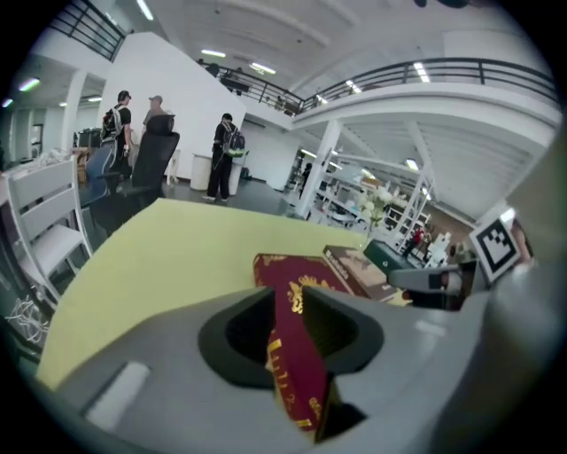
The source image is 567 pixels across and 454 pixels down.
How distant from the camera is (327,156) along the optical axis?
266.5 cm

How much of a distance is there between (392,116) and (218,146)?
9.226ft

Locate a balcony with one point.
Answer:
(426, 71)

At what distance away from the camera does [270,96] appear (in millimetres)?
3840

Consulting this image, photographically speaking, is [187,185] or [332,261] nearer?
[332,261]

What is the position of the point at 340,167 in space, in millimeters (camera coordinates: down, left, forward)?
(-948, -994, 2186)

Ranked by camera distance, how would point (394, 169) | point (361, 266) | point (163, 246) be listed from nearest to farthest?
1. point (163, 246)
2. point (361, 266)
3. point (394, 169)

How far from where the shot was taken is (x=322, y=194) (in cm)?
268.4

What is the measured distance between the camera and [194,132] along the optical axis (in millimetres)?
2285

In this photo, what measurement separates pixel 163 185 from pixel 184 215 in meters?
2.873

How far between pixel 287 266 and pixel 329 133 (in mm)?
3147

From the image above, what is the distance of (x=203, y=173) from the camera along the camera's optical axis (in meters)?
2.374

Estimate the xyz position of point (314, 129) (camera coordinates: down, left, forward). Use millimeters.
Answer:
(-3070, -991, 3972)

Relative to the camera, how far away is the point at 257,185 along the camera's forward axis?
4873mm

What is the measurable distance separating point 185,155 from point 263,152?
11.601 ft

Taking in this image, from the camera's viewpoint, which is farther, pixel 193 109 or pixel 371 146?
pixel 371 146

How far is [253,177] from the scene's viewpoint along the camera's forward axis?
5.800m

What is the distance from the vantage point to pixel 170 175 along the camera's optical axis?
7.508 ft
